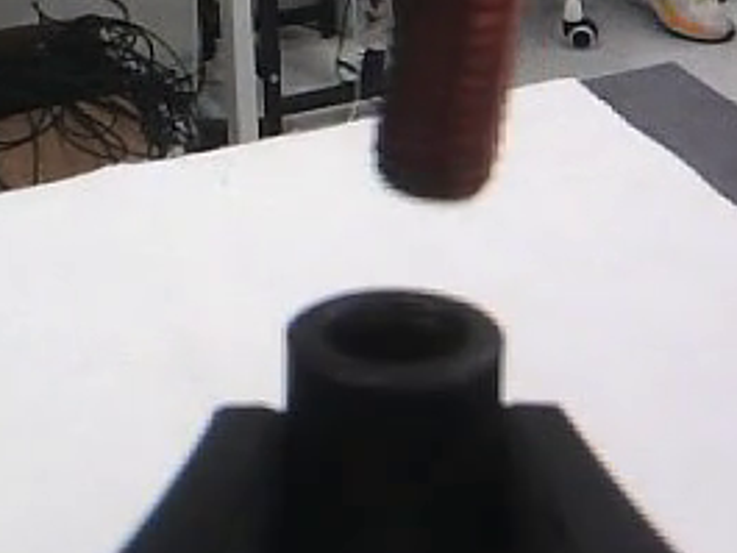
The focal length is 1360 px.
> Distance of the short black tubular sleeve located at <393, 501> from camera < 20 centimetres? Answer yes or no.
Yes
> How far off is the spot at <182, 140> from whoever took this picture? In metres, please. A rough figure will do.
Approx. 2.00 metres
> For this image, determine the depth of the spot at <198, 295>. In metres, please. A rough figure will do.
Approx. 0.63 metres
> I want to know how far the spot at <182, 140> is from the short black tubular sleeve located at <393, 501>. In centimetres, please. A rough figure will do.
Approx. 193 centimetres
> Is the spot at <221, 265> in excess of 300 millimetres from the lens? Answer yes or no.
Yes
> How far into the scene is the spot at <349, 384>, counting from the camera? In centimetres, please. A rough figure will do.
Approx. 11 centimetres
